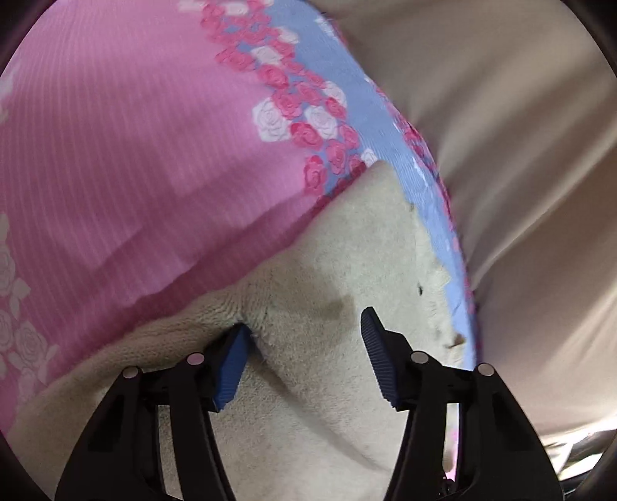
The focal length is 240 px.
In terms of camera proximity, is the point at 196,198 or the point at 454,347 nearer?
the point at 196,198

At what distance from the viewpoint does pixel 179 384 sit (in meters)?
0.060

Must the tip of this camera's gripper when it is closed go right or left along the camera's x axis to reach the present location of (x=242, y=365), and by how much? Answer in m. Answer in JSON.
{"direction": "left", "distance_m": 0.028}

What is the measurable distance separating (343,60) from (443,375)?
1.207ft

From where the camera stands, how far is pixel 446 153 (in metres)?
0.379

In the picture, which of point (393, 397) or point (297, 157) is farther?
point (297, 157)

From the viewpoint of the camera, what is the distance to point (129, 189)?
0.306ft

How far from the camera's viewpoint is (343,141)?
0.209 meters

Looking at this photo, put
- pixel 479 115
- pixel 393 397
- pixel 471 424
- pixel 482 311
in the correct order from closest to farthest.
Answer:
pixel 471 424 → pixel 393 397 → pixel 479 115 → pixel 482 311

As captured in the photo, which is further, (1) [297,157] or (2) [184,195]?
(1) [297,157]

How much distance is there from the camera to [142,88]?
96 mm

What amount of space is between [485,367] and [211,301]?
116 millimetres

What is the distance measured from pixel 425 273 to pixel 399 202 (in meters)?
0.106

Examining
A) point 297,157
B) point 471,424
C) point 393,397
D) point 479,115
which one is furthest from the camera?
point 479,115

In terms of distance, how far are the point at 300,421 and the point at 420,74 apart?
1.627 ft

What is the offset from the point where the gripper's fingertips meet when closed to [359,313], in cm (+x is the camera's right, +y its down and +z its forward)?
(3.4, 0.5, 1.7)

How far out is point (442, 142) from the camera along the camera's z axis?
0.367 meters

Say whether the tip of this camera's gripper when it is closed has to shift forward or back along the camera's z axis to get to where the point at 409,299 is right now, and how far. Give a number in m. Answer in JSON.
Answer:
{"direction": "forward", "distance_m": 0.066}

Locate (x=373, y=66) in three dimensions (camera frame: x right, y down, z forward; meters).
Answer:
(0.126, -0.354, 0.338)

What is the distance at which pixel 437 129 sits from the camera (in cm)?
35.6

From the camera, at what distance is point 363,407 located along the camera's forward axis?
136mm

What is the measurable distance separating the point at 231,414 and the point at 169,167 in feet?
0.440

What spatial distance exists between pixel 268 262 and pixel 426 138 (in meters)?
0.432

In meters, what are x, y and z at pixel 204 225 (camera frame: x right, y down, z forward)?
(-0.054, -0.014, 0.117)

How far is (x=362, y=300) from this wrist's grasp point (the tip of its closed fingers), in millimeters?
43

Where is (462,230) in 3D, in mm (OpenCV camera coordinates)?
(339, -46, 440)

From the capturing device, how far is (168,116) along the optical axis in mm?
109
